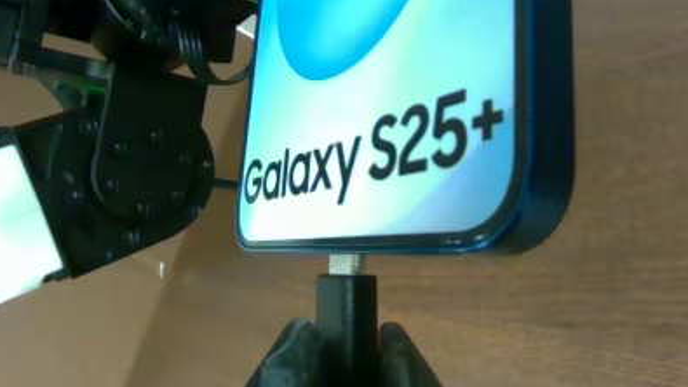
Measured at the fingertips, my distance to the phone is 4.2 cm.
